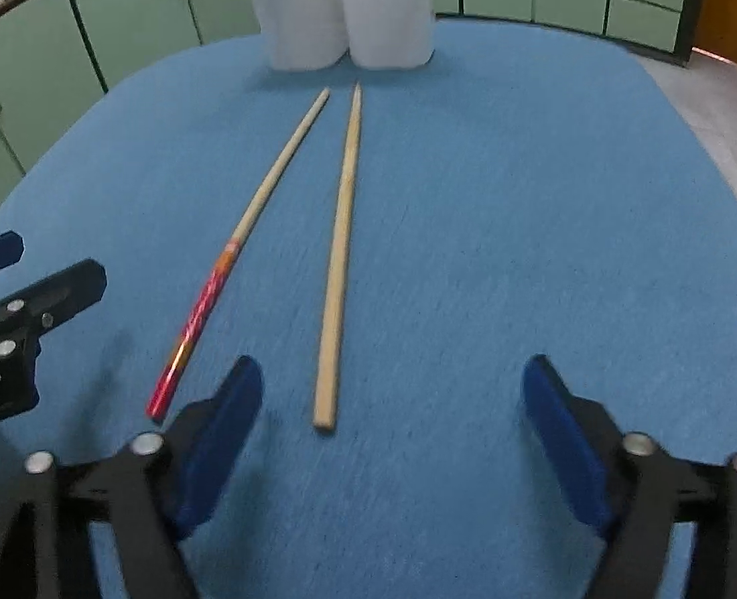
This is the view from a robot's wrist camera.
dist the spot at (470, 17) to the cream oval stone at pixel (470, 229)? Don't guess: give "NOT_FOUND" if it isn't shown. NOT_FOUND
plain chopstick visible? yes
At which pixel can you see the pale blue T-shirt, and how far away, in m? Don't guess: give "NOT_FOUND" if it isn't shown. NOT_FOUND
